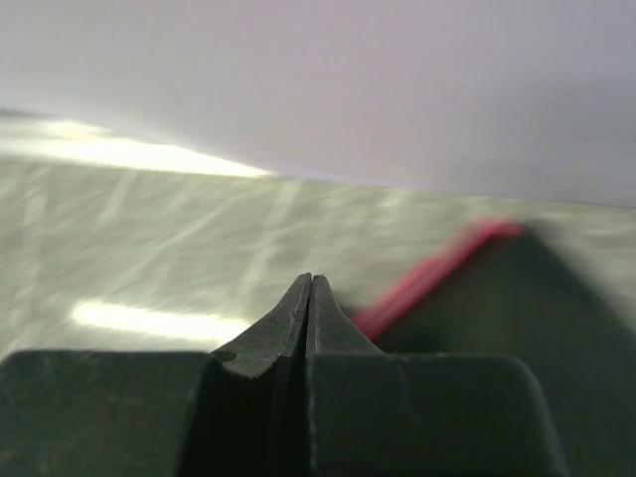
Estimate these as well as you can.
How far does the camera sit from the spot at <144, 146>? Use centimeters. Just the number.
36.6
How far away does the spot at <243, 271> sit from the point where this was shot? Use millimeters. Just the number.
329
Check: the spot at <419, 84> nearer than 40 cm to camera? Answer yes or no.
yes
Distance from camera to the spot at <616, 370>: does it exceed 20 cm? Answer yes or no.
yes
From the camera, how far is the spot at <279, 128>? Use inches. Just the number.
11.5
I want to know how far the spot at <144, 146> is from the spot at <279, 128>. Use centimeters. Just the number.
15.4
